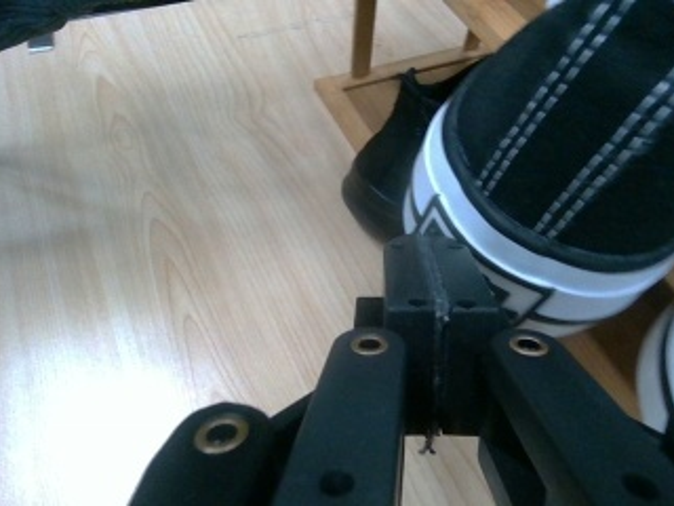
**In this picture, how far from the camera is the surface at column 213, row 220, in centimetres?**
That's 37.3 centimetres.

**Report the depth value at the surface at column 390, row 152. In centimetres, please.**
Approximately 30.4 centimetres.

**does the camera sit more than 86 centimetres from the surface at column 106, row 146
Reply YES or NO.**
NO

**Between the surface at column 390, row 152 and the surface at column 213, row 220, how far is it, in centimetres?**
15.5 centimetres

